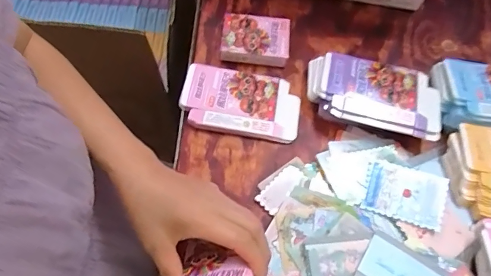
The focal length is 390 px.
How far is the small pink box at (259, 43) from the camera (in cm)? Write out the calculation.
Endpoints: (221, 36), (289, 43)
Physical size ≈ 9.3 cm
Apparent size = √((289 − 221)² + (43 − 36)²) = 68 px
Distance = focal length × physical size / apparent size = 390 × 9.3 / 68 = 53.3 cm
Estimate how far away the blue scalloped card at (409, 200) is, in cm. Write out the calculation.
Endpoints: (365, 182), (444, 205)
Physical size ≈ 9.5 cm
Apparent size = √((444 − 365)² + (205 − 182)²) = 82 px
Distance = focal length × physical size / apparent size = 390 × 9.5 / 82 = 45.2 cm
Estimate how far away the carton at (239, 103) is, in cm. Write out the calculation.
Endpoints: (181, 93), (299, 114)
Physical size ≈ 15.4 cm
Apparent size = √((299 − 181)² + (114 − 93)²) = 120 px
Distance = focal length × physical size / apparent size = 390 × 15.4 / 120 = 50.0 cm
